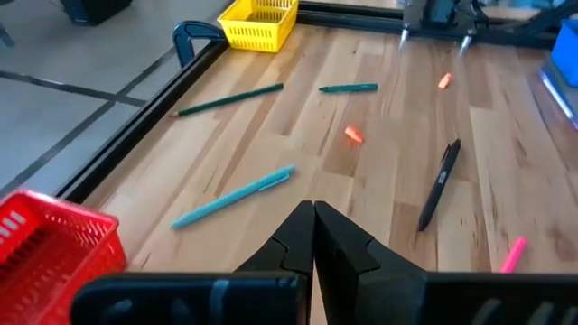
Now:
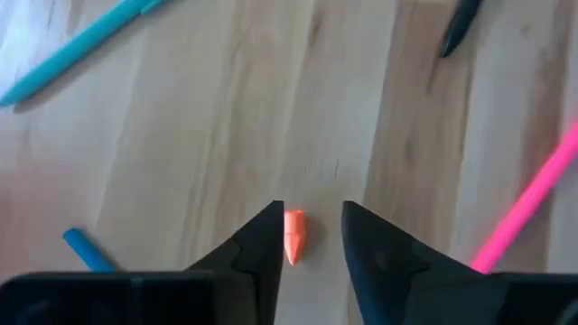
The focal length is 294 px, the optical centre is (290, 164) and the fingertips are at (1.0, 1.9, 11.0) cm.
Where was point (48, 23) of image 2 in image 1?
[204, 190]
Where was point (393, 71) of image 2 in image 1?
[393, 236]
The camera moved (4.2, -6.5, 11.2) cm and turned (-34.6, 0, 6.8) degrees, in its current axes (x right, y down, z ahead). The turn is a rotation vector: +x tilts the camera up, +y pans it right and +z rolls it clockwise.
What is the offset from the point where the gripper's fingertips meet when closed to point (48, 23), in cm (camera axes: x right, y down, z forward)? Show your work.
Match in image 1: (204, 190)
Lens distortion: small
Corrected for the turn = (204, 190) rotated by (34.6, 0, -6.8) degrees = (185, 10)
Shift in x = 185 - 48 = 137 px
Pixels from centre = 185 - 290 = -105 px
Depth = (focal length × move right - pixels from centre × move ahead) / shift = (294 × 4.2 - (-105) × 11.2) / 137 = (1234.8 - (-1176)) / 137 = 2410.8 / 137 = 17.6 cm
Right of the camera ≈ -14.7 cm
Down from the camera ≈ -8.6 cm
From the fingertips = (right, down, depth) - fingertips = (-14.7, -8.6, 17.6) - (1.0, 1.9, 11.0) = (-15.7, -10.5, 6.6) cm
Between the fingers? no
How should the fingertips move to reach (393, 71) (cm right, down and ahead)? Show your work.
Match in image 1: (393, 236)
Lens distortion: small
Corrected for the turn = (393, 236) rotated by (34.6, 0, -6.8) degrees = (395, 38)
Shift in y = 38 - 71 = -33 px
Pixels from centre = 38 - 164 = -126 px
Depth = (focal length × move down - pixels from centre × move ahead) / shift = (294 × (-6.5) - (-126) × 11.2) / (-33) = (-1911 - (-1411.2)) / (-33) = -499.8 / (-33) = 15.1 cm
Right of the camera = (x - centre x) × depth / focal length = (393 - 290) × 15.1 / 294 = 5.3 cm
Down from the camera = (y - centre y) × depth / focal length = (71 - 164) × 15.1 / 294 = -4.8 cm
From the fingertips = (right, down, depth) - fingertips = (5.3, -4.8, 15.1) - (1.0, 1.9, 11.0) = (4.3, -6.7, 4.1) cm
Between the fingers? no
